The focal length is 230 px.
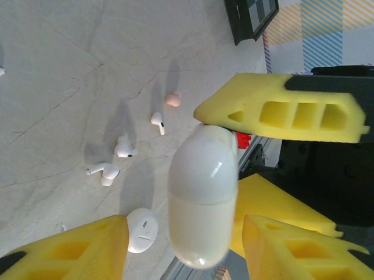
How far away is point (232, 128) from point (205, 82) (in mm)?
302

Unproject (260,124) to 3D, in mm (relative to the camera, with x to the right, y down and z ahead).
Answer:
(30, -6, 89)

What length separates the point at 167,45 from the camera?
30.2 centimetres

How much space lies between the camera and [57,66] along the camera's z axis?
19.5cm

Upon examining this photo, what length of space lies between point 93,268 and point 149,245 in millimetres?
226

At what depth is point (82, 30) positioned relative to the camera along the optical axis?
21.0 cm

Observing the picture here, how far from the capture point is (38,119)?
185mm

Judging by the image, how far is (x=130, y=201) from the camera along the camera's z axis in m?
0.27

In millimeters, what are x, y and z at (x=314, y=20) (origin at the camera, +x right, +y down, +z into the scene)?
(326, -300, 566)

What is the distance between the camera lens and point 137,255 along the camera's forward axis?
0.28m

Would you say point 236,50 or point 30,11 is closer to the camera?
point 30,11

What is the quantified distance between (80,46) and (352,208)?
0.24m

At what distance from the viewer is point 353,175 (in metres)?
0.12

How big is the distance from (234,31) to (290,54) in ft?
0.92

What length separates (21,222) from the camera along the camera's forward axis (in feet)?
0.59

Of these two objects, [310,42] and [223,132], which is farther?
[310,42]

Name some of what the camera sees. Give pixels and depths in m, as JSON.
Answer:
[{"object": "small pink earbud", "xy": [173, 99], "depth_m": 0.302}]

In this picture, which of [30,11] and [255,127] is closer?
[255,127]
